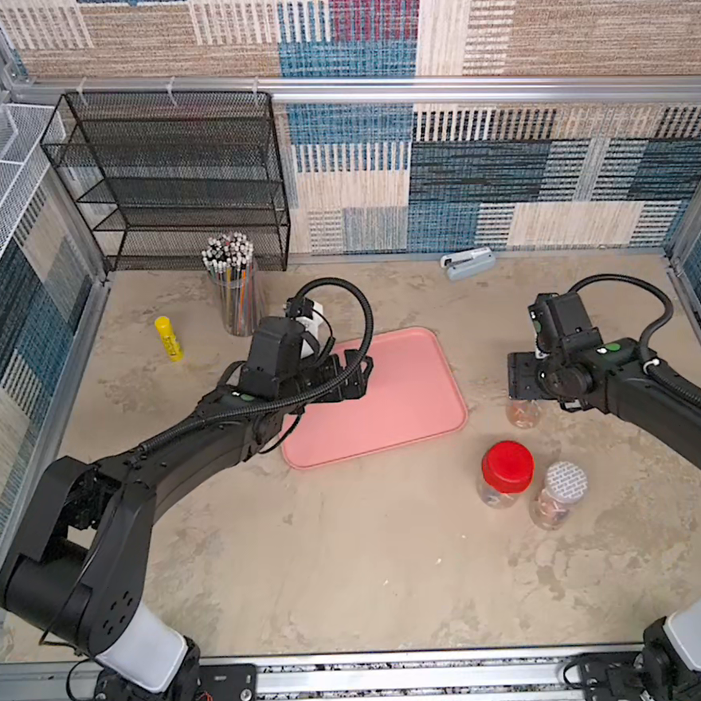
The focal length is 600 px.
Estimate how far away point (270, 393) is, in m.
0.709
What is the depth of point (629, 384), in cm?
61.1
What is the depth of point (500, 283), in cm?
118.5
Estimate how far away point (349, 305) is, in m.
1.162
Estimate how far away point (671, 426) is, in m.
0.568
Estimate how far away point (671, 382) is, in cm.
59.1
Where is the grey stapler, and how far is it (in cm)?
(469, 264), 118.9 cm
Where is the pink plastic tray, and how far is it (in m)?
(413, 378), 1.042 m
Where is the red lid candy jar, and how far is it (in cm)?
(505, 476), 82.5 cm
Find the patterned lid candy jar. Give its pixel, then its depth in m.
(566, 483), 0.805 m
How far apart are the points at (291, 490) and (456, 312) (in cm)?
45.1
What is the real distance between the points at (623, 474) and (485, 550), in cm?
25.3
